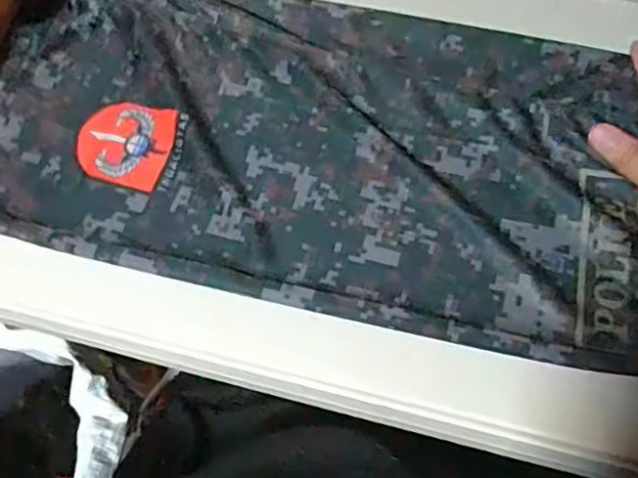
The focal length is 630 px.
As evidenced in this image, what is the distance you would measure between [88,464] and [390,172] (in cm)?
43.2

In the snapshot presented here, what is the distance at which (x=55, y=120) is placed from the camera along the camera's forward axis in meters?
0.433

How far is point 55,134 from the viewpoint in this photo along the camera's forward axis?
0.429 meters

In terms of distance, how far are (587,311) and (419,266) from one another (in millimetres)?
99

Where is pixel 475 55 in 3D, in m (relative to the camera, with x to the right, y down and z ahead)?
(0.109, -0.128, 0.436)

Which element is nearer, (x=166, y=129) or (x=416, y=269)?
(x=416, y=269)

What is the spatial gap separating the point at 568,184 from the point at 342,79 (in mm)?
163

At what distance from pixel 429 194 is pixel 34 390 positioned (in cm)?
79.1

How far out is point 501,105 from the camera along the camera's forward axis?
0.421 meters

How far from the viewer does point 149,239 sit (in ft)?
1.279

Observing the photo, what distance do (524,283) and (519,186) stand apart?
65mm

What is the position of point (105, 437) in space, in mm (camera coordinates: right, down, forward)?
(-211, 197, 638)

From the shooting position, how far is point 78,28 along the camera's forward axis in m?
0.457

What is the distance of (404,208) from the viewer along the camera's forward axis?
0.394m

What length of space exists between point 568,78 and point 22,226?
14.52 inches

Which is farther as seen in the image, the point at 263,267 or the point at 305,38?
the point at 305,38

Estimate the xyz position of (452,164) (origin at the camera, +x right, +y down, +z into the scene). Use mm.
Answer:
(86, -48, 405)

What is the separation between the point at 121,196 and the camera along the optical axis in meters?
0.409

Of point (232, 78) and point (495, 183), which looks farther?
point (232, 78)

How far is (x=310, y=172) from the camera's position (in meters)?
0.409

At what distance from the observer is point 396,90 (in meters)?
0.430
